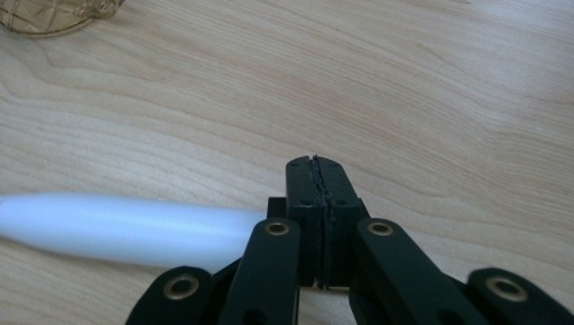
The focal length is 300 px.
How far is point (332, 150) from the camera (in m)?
0.146
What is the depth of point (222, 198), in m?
0.133
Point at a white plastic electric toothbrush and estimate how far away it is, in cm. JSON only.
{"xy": [113, 228], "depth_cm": 11.4}
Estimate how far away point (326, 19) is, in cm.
19.0
